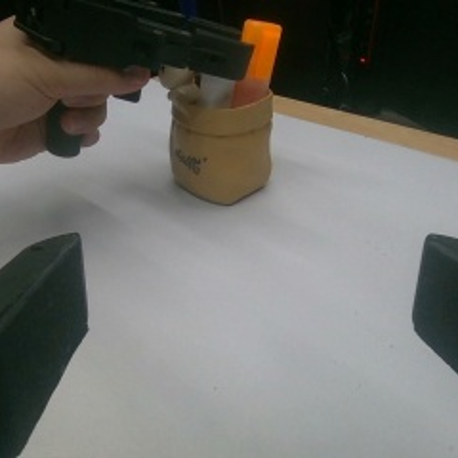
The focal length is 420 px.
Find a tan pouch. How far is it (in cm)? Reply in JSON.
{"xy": [220, 136], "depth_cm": 29.0}
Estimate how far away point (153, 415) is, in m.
0.186
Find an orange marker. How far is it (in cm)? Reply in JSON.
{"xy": [262, 33], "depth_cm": 26.7}
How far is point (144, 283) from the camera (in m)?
0.257
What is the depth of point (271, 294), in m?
0.245
